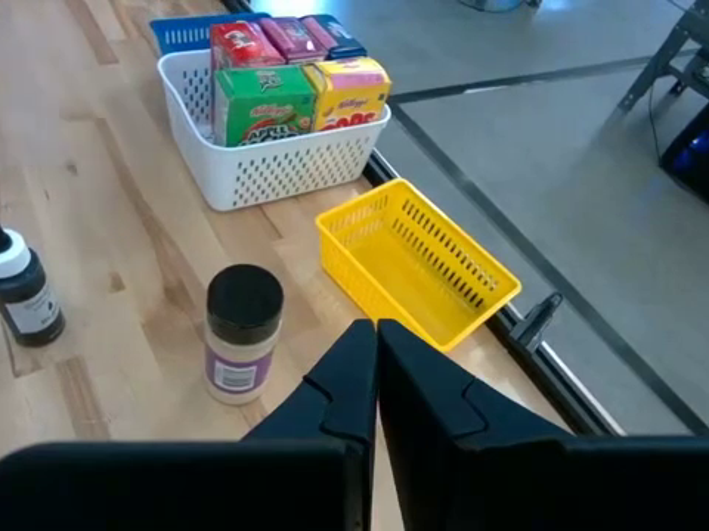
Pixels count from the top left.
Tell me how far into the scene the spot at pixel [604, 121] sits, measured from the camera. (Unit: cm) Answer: 253.6
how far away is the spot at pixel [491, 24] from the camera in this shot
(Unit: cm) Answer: 301.0
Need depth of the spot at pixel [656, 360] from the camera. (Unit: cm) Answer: 160.6
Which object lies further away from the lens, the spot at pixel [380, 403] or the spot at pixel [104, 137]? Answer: spot at pixel [104, 137]
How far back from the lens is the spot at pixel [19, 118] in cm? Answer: 46.7
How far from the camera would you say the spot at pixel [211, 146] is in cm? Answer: 38.0
